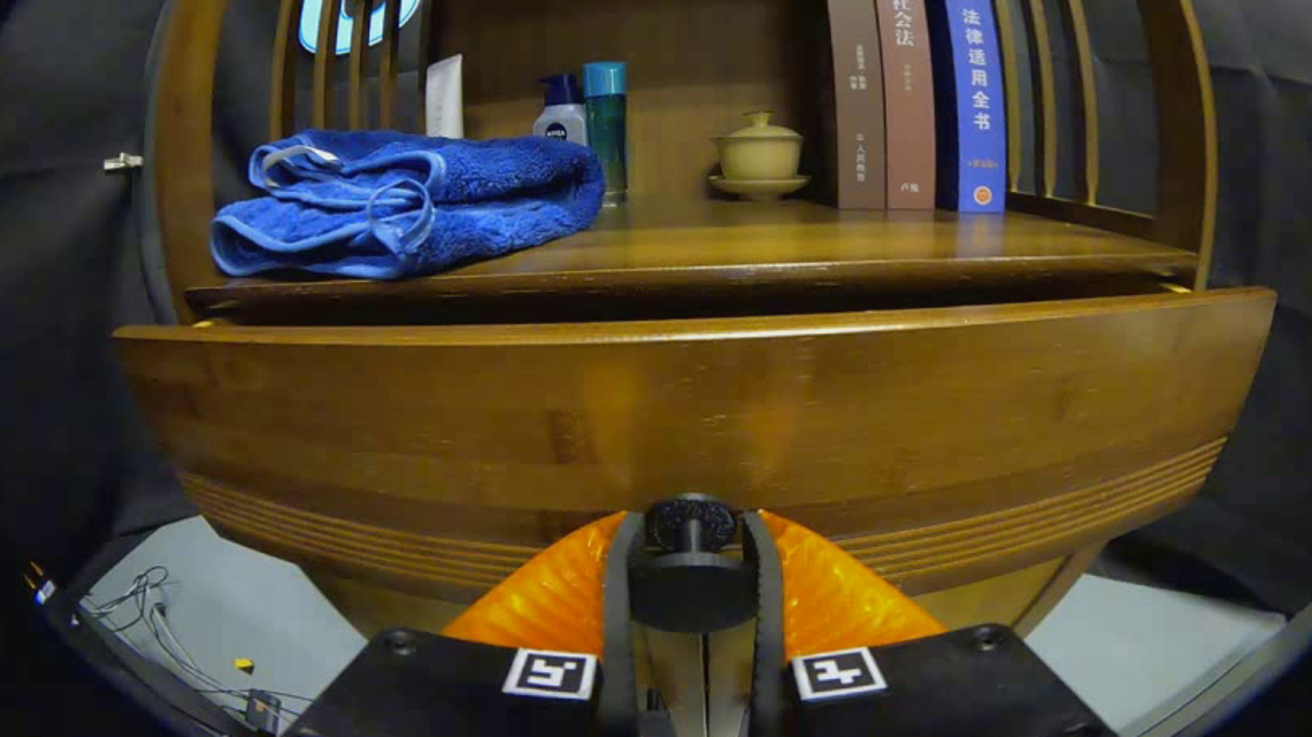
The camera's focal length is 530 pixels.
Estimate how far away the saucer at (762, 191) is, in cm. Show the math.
Actual span ≈ 6.6 cm
Opposite edges: (717, 187), (796, 188)
Apparent span = sqrt((796 - 717)^2 + (188 - 187)^2) = 79 px
Distance = focal length * actual span / apparent span = 530 * 6.6 / 79 = 44.3 cm
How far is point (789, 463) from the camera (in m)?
0.146
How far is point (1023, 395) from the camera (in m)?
0.145
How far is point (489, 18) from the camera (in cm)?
44.1
